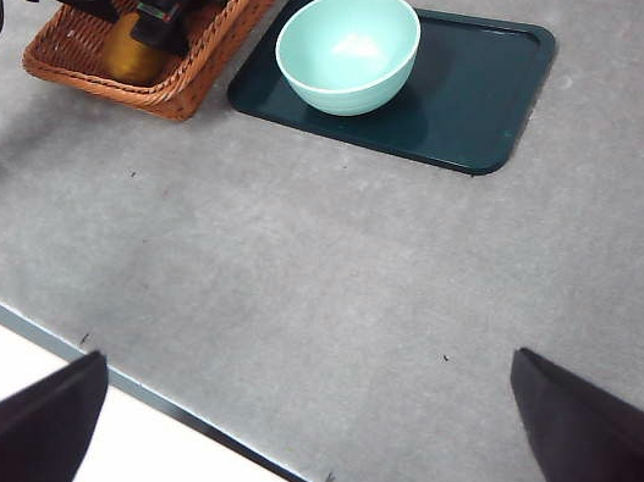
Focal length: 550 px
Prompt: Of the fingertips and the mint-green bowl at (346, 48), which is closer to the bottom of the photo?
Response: The fingertips are nearer the bottom of the photo than the mint-green bowl at (346, 48).

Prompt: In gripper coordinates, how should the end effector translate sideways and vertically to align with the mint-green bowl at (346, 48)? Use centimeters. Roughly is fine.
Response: The gripper should go 3 cm right and 5 cm up.

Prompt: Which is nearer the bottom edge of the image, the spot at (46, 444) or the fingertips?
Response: The spot at (46, 444) is closer to the bottom edge than the fingertips.

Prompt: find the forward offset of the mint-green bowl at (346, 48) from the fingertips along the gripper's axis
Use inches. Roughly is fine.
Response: 17 in.

